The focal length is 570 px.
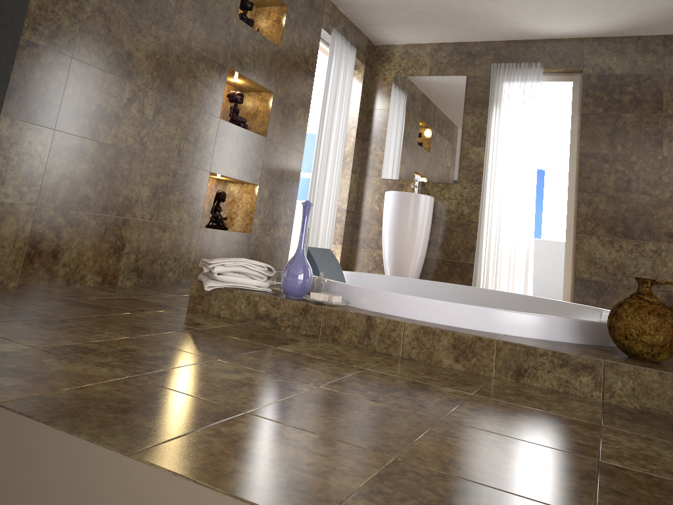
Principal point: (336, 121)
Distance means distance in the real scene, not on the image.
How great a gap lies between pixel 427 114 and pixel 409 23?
0.93m

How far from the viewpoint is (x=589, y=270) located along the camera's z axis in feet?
15.5

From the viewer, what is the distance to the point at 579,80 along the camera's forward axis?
5236 mm

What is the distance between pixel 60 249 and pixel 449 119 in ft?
12.5

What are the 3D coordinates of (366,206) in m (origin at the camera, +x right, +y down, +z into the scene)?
(0.30, 0.85, 5.71)

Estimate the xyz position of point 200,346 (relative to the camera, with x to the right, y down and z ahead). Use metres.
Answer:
(-0.43, 0.71, 1.79)

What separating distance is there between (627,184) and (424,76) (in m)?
2.10

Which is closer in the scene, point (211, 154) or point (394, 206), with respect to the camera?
point (211, 154)

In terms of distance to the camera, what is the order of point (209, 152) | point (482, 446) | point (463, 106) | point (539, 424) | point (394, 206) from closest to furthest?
point (482, 446), point (539, 424), point (209, 152), point (394, 206), point (463, 106)

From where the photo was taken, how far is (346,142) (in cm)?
576

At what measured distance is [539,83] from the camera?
17.2ft

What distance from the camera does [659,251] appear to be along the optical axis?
4553mm

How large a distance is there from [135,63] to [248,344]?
1.77 meters

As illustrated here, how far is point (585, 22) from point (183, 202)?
3.66 metres

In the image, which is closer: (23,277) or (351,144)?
(23,277)

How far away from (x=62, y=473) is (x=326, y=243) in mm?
4342

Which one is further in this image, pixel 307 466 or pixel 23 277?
pixel 23 277

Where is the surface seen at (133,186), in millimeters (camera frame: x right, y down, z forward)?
(-1109, 352, 3096)

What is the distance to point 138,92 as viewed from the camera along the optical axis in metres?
3.11

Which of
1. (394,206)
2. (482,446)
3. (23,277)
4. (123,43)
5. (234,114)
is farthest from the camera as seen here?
(394,206)

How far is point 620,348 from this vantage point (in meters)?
1.94

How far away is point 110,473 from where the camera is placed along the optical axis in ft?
2.75

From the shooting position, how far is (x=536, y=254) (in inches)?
288
